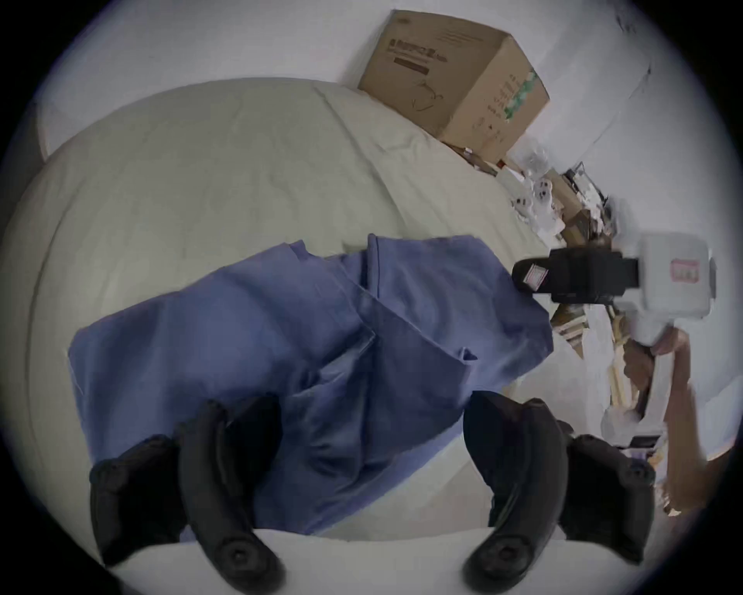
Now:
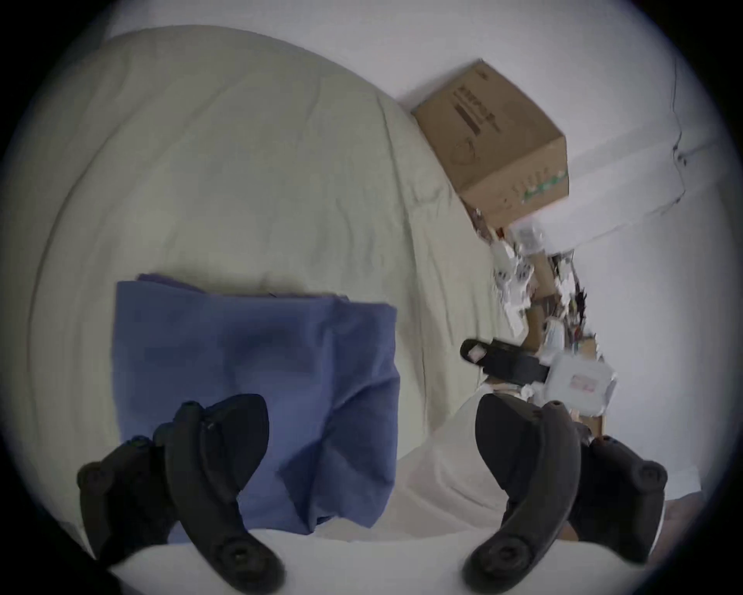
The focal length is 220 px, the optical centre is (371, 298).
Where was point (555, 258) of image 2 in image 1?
[568, 174]
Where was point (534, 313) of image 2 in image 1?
[571, 234]
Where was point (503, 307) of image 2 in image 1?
[536, 235]
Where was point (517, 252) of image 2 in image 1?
[527, 176]
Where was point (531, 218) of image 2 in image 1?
[526, 137]
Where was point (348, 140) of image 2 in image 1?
[282, 124]
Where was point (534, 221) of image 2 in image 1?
[531, 140]
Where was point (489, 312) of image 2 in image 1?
[521, 241]
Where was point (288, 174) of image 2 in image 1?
[211, 176]
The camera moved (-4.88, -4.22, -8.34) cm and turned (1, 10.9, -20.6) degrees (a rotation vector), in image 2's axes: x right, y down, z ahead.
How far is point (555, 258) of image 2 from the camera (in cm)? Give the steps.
Match in image 1: (568, 174)
Lens distortion: too large to triangulate
Depth ≈ 177.3 cm
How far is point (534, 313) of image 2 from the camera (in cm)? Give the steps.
Match in image 1: (571, 234)
Lens distortion: too large to triangulate
Depth ≈ 109.6 cm
